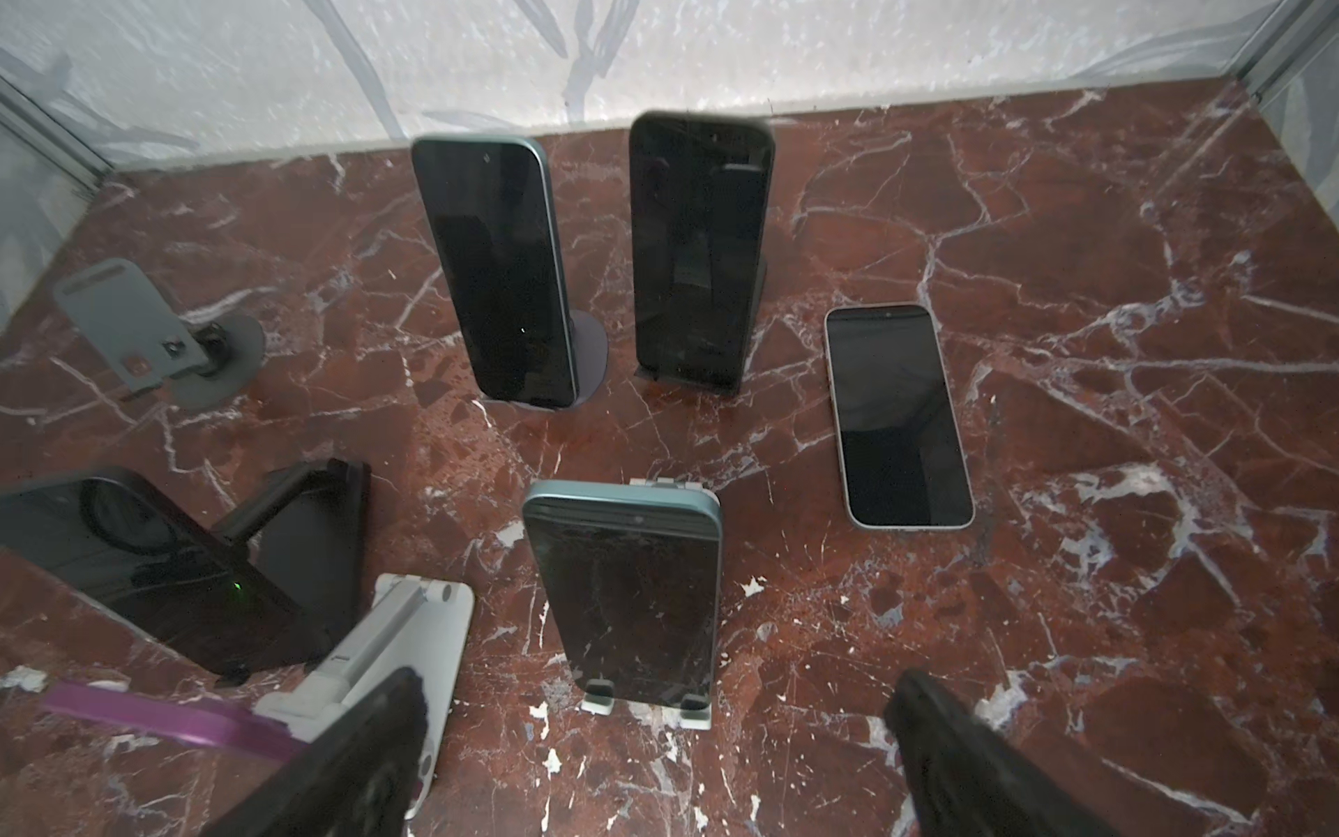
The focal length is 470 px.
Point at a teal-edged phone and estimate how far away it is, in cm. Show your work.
Pixel: (623, 593)
Edges: (548, 601), (719, 604)
Span in pixels = √((719 − 548)² + (604 − 601)²) = 171 px
Real span ≈ 7.1 cm
Depth = focal length × real span / span in pixels = 470 × 7.1 / 171 = 19.5 cm
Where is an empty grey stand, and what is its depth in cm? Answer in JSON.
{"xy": [145, 326], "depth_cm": 34.1}
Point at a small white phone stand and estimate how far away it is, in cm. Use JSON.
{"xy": [695, 720], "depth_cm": 23.9}
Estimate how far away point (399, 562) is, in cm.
31.4
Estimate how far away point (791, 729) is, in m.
0.251
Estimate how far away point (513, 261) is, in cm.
25.1
